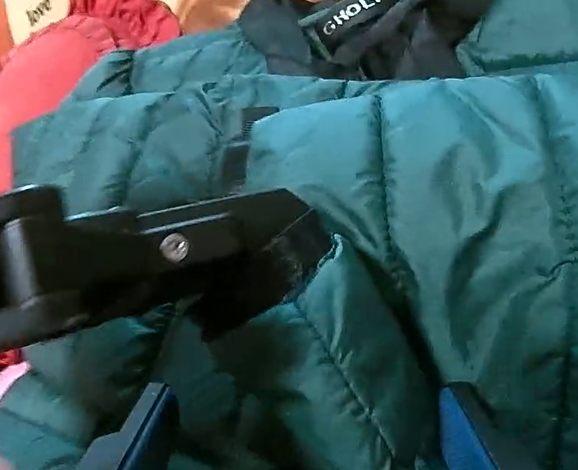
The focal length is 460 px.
Input: Which is farther from the spot the photo was taken from, the spot at <302, 45> or the spot at <192, 5>?
Output: the spot at <192, 5>
Input: Which is farther from the spot the photo was taken from, the spot at <466, 292> or the spot at <143, 164>?
Output: the spot at <143, 164>
Input: Which is farther from the spot the photo was taken from, the spot at <423, 239> or the spot at <476, 430>?
Output: the spot at <423, 239>
Input: The spot at <423, 239> and the spot at <476, 430>: distance?
Output: 0.047m
Input: What depth would a depth sensor at the camera report for the spot at <356, 397>?
Output: 0.094m
